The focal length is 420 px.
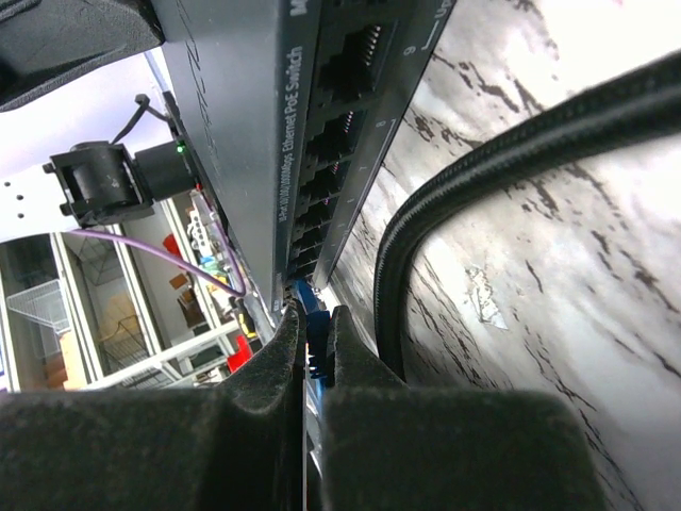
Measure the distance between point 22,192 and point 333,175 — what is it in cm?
45.4

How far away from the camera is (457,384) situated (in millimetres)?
99

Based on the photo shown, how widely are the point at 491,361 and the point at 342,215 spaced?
48mm

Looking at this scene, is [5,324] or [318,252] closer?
[318,252]

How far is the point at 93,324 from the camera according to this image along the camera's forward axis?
2279 millimetres

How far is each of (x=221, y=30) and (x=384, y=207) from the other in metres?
0.048

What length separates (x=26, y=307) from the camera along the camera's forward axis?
7.597ft

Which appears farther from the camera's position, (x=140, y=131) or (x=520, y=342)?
(x=140, y=131)

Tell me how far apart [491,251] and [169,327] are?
8.324 feet

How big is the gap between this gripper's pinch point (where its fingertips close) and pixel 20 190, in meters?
0.417

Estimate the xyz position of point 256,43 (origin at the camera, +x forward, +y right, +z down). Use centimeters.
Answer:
(5.3, -1.1, -2.8)

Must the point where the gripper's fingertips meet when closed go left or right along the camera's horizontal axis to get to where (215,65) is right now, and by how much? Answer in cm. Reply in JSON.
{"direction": "left", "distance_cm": 2.0}

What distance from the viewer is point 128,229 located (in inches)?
100.03

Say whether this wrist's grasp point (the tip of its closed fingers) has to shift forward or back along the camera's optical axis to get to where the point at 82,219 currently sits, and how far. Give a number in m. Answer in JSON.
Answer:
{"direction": "forward", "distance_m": 0.294}

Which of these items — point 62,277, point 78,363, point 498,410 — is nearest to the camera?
point 498,410

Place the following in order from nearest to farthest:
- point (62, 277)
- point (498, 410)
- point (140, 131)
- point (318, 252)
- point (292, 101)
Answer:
point (498, 410) → point (292, 101) → point (318, 252) → point (140, 131) → point (62, 277)

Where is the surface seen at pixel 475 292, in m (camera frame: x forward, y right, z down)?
(0.076, 0.024, 0.006)

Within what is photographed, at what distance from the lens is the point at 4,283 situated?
2427mm

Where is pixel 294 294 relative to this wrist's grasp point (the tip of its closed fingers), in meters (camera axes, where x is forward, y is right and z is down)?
(0.002, -0.012, -0.007)

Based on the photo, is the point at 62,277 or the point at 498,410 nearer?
the point at 498,410

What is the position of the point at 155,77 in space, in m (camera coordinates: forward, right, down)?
(0.598, -0.272, -0.262)

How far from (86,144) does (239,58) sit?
0.478 m

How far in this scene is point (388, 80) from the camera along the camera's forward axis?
6.2 cm

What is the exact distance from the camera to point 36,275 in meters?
2.479

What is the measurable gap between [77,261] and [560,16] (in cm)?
292.9

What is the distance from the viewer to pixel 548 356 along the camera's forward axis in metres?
0.065

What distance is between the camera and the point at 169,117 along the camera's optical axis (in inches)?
20.99
